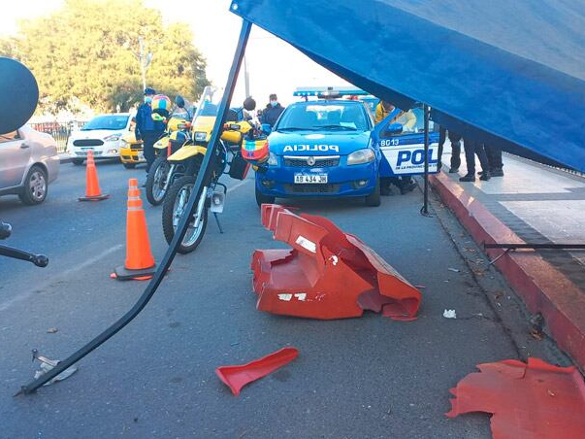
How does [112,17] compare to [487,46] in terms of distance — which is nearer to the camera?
[487,46]

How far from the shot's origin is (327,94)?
40.0ft

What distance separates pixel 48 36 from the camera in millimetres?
43415

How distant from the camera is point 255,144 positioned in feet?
23.4

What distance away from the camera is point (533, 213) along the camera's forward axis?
25.0ft

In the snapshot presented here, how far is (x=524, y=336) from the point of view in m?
3.97

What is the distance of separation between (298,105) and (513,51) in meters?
7.97

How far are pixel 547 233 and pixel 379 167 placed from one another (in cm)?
370

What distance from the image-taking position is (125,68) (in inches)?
1774

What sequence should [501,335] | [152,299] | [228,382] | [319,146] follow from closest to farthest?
[228,382], [501,335], [152,299], [319,146]

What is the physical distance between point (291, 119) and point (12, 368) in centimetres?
712

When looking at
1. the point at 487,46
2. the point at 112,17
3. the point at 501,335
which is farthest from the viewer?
the point at 112,17

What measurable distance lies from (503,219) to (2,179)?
7520 millimetres

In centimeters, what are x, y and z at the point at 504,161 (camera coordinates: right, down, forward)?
(594, -161, 1595)

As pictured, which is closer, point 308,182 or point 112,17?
point 308,182

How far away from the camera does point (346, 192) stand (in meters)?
8.65

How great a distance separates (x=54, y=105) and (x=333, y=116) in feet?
137

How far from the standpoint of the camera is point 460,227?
773 cm

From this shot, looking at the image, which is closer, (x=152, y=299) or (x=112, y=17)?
(x=152, y=299)

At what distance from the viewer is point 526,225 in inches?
267

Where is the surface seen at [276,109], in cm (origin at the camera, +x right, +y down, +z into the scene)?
(-42, -280, 1471)

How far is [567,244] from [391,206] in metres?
4.05

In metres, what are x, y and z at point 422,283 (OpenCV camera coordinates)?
(1.19, 0.58, 5.23)
